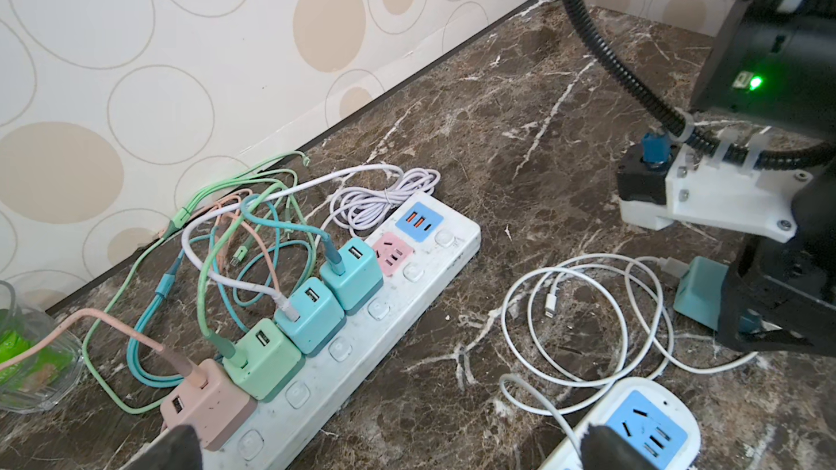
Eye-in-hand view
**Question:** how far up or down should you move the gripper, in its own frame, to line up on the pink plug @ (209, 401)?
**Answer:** 113 mm down

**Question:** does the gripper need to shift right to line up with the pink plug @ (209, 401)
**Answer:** no

